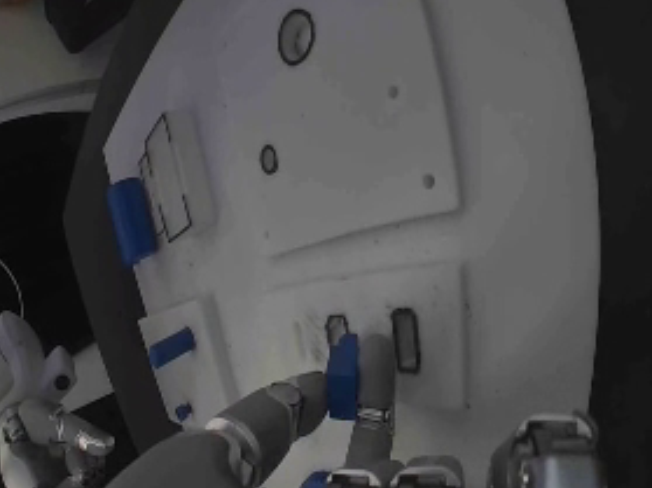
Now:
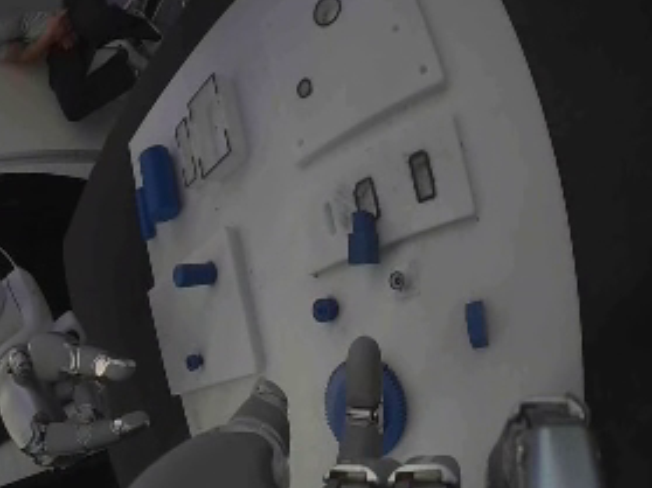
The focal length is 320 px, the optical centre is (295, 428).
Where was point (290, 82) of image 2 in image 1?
[252, 145]
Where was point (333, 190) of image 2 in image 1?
[303, 311]
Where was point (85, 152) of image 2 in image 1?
[90, 82]
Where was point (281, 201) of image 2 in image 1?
[253, 288]
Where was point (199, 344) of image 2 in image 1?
[187, 397]
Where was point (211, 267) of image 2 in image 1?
[188, 334]
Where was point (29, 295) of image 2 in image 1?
[15, 348]
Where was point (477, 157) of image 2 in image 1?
[485, 331]
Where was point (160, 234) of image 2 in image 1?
[142, 267]
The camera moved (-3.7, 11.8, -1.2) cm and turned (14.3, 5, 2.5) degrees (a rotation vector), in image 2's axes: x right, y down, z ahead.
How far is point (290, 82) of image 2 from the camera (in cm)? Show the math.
Same point in image 1: (252, 145)
Lens distortion: too large to triangulate
Depth ≈ 17.6 cm
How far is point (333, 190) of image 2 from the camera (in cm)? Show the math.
Same point in image 1: (303, 311)
Lens distortion: too large to triangulate
Depth ≈ 18.7 cm
